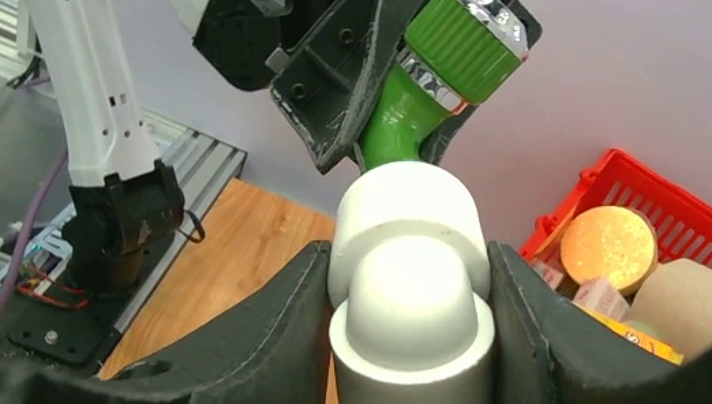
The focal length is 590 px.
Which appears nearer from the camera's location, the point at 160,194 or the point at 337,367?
the point at 337,367

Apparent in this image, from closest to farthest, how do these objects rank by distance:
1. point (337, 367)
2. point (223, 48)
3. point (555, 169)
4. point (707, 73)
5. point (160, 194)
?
point (337, 367) < point (223, 48) < point (160, 194) < point (707, 73) < point (555, 169)

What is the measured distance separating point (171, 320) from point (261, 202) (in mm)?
232

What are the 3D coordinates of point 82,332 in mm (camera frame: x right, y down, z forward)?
(-248, 119, 559)

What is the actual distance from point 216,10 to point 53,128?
49.8 cm

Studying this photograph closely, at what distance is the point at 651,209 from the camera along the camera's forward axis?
0.759 m

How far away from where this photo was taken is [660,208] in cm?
75.1

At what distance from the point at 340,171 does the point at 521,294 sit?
0.766m

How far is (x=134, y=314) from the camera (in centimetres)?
60.6

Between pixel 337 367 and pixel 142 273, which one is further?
pixel 142 273

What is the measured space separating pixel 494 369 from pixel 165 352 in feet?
0.199

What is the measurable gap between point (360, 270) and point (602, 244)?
0.618m

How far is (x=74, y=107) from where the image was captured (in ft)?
1.619

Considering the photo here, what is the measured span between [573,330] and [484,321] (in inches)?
1.20

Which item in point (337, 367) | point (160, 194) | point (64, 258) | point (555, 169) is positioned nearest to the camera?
point (337, 367)

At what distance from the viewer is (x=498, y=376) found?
0.109 meters

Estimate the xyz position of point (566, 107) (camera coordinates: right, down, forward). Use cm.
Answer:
(27.9, -12.5, 74.8)

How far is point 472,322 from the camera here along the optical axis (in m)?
0.111

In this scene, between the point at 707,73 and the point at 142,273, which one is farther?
the point at 707,73

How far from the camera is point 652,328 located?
57.2 cm

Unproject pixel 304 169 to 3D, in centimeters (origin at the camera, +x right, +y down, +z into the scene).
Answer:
(-7.3, -4.8, 87.6)

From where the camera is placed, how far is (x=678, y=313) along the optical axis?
55.2 cm

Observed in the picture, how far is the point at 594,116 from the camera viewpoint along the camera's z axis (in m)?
0.747
